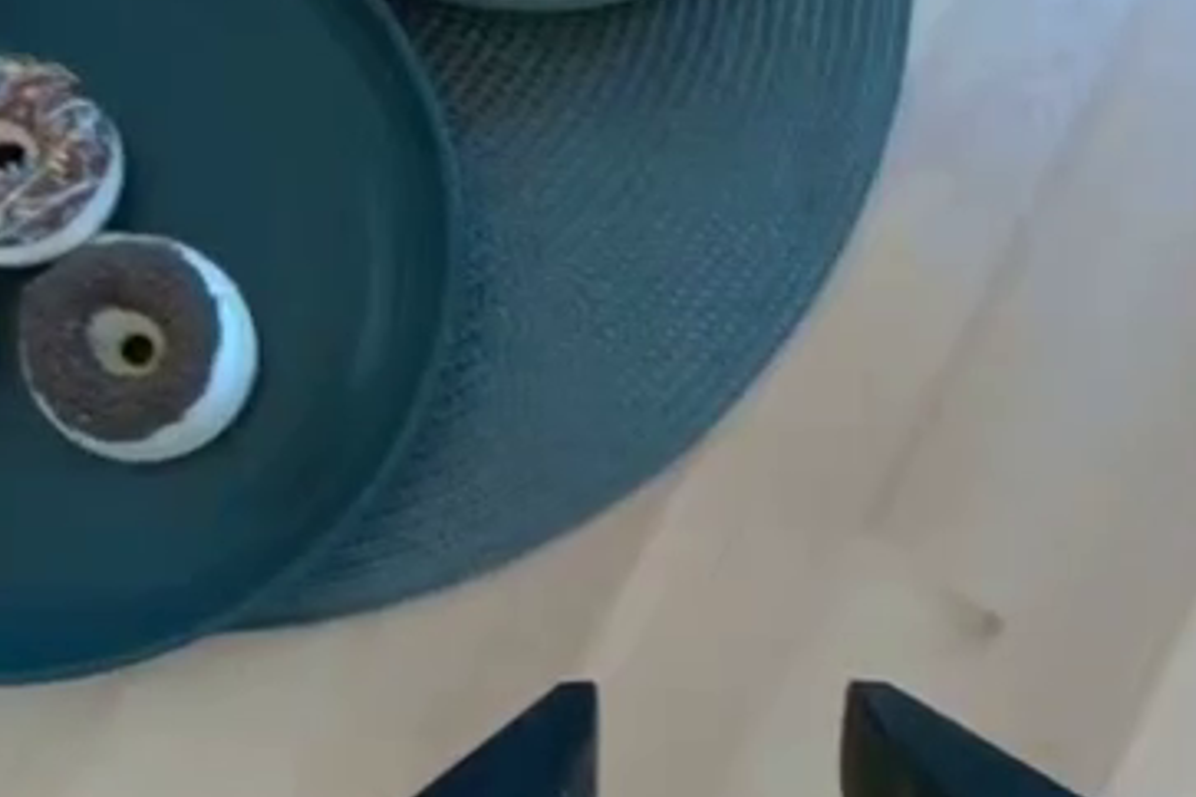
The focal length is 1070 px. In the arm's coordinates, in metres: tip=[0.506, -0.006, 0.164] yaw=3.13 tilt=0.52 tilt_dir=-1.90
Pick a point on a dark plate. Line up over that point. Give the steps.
Dark plate: at (364, 340)
Where the gripper would land: (532, 717)
Gap right in the picture ≈ -0.043 m
Gap up in the picture ≈ 0.091 m
Picture right, in the arm's axes = (cos(yaw), sin(yaw)) = (cos(3.13), sin(3.13)) = (-1.000, 0.012)
Picture up, in the arm's axes = (-sin(yaw), cos(yaw)) = (-0.012, -1.000)
Move = gap right × picture right + gap up × picture up = -0.043 × (-1.000, 0.012) + 0.091 × (-0.012, -1.000) = (0.042, -0.092) m
Goal = tip + move = (0.506, -0.006) + (0.042, -0.092) = (0.548, -0.098) m
Length of the move = √(0.042² + (-0.092)²) = 0.101 m
Lined up before moving (within 0.02 m)? 0.101 ≥ 0.02, so no
